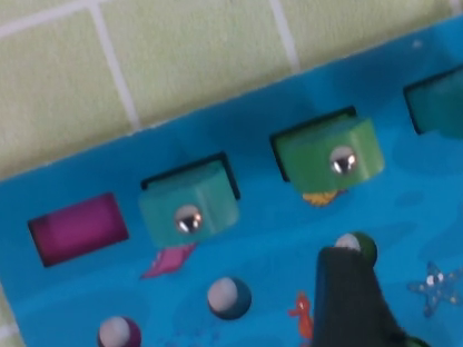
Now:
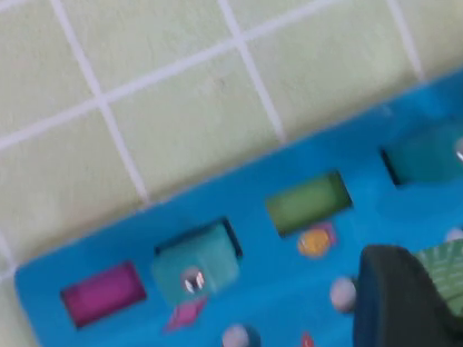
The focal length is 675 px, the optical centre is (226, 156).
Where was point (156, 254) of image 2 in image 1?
[142, 188]
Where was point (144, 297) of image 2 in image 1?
[125, 236]
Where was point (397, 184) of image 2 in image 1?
[420, 132]
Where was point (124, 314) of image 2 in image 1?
[99, 248]
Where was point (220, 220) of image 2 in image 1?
[218, 156]
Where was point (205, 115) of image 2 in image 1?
[211, 32]
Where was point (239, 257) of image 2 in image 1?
[238, 200]
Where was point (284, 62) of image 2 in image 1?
out of view
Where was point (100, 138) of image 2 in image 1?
[88, 47]
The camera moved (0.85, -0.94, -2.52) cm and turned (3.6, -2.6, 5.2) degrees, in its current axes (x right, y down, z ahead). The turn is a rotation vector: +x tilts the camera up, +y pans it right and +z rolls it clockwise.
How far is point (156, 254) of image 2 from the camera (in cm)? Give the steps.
Match in image 1: (142, 188)
Lens distortion: small
Corrected for the turn = (142, 188) rotated by (-3.6, 2.6, -5.2) degrees = (178, 237)
Parallax in x = 178 − 156 = 22 px
Pixels from centre = 178 − 226 = -48 px
Depth = (focal length × move right − pixels from centre × move ahead) ÷ parallax = (675 × 0.85 − (-48) × (-2.52)) ÷ 22 = (573.75 − 120.96) ÷ 22 = 452.79 ÷ 22 = 20.6 cm
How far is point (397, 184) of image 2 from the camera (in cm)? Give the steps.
Match in image 1: (420, 132)
Lens distortion: small
Corrected for the turn = (420, 132) rotated by (-3.6, 2.6, -5.2) degrees = (452, 155)
Parallax in x = 452 − 397 = 55 px
Pixels from centre = 452 − 226 = 226 px
Depth = (focal length × move right − pixels from centre × move ahead) ÷ parallax = (675 × 0.85 − 226 × (-2.52)) ÷ 55 = (573.75 − (-569.52)) ÷ 55 = 1143.27 ÷ 55 = 20.8 cm
